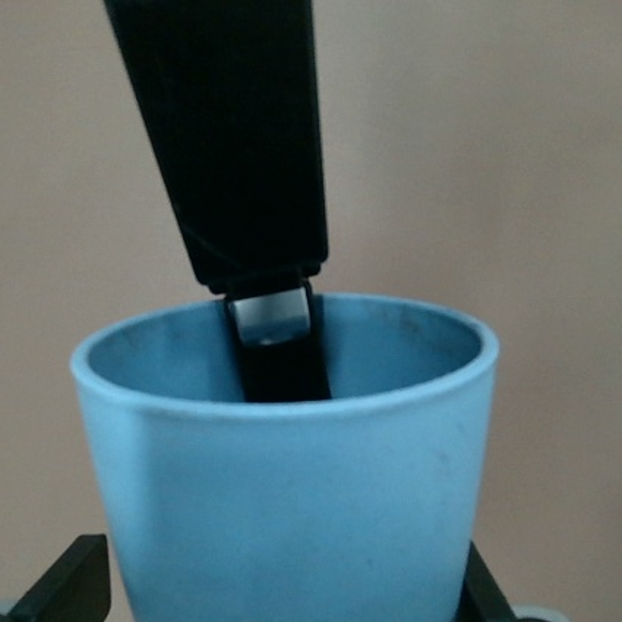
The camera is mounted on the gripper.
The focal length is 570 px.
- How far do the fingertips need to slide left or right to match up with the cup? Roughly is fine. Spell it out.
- right seven millimetres
